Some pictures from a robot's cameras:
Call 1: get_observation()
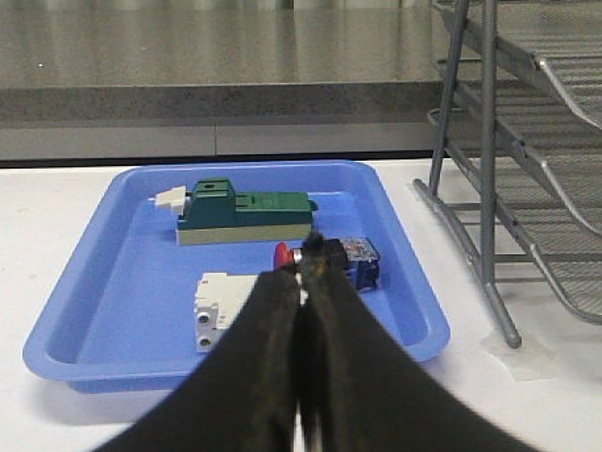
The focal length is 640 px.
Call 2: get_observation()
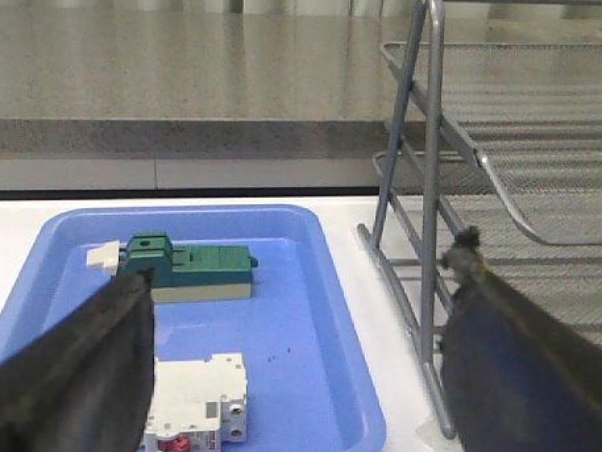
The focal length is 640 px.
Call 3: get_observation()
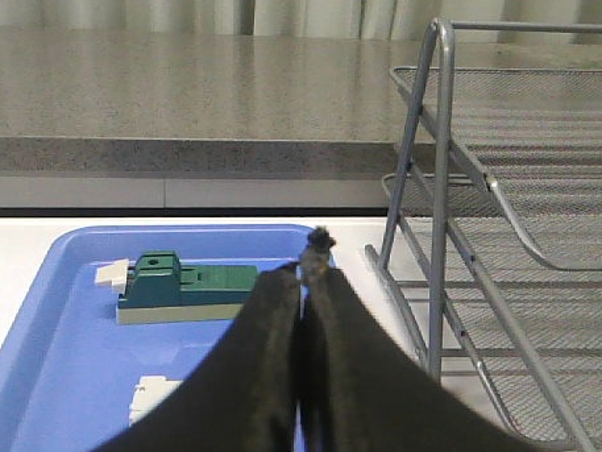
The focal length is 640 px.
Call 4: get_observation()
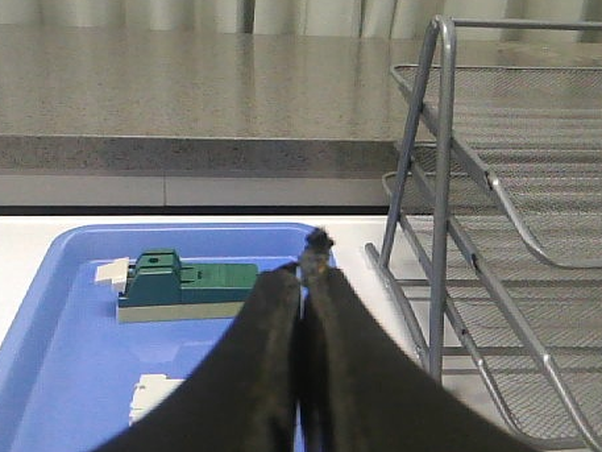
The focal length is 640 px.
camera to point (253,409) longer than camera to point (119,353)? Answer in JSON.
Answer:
{"estimate": false}
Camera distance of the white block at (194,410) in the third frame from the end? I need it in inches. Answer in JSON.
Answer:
{"estimate_in": 16.0}
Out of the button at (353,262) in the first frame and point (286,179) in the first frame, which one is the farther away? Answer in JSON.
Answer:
{"estimate": "point (286,179) in the first frame"}
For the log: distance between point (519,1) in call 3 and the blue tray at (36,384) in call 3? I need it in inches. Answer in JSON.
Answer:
{"estimate_in": 45.3}
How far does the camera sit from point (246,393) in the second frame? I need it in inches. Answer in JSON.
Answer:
{"estimate_in": 16.8}
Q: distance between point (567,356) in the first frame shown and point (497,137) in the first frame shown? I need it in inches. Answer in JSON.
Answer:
{"estimate_in": 6.1}
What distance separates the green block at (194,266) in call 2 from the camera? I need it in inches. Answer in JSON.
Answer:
{"estimate_in": 21.6}
